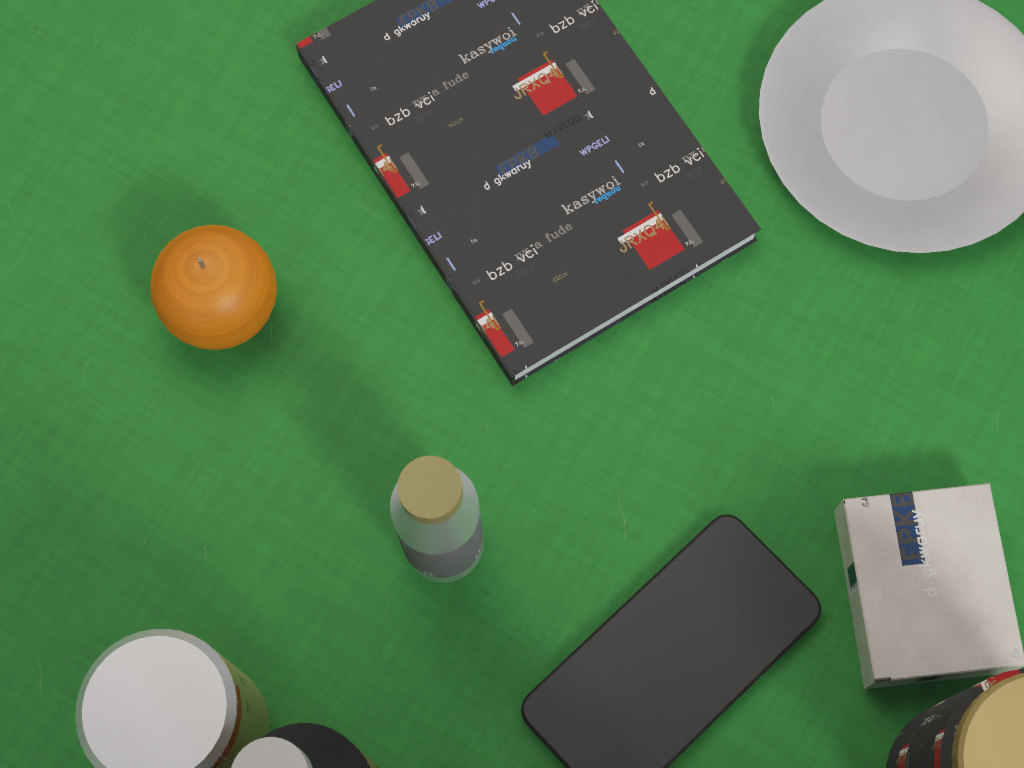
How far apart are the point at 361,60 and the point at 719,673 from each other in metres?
0.400

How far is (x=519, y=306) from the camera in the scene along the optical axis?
91.4 centimetres

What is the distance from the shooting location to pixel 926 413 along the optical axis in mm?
911

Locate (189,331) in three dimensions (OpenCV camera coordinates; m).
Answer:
(-0.171, -0.028, 0.884)

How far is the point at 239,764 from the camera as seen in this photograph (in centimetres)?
63.3

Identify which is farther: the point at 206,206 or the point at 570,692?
the point at 206,206

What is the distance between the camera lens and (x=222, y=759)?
0.766m

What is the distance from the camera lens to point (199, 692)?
762 mm

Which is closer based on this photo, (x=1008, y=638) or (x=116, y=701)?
(x=116, y=701)

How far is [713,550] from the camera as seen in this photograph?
0.882 metres

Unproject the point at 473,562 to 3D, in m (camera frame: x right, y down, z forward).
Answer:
(-0.020, 0.094, 0.875)

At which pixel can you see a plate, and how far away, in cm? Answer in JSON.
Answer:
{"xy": [900, 120], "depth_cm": 96.0}

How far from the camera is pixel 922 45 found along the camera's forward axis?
0.972 metres

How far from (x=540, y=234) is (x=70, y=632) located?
33.1 cm

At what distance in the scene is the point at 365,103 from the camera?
0.952m

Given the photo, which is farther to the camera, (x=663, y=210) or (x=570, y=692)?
(x=663, y=210)

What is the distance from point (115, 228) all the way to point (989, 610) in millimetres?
521

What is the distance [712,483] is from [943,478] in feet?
0.408

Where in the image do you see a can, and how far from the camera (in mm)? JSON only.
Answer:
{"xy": [167, 705], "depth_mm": 760}
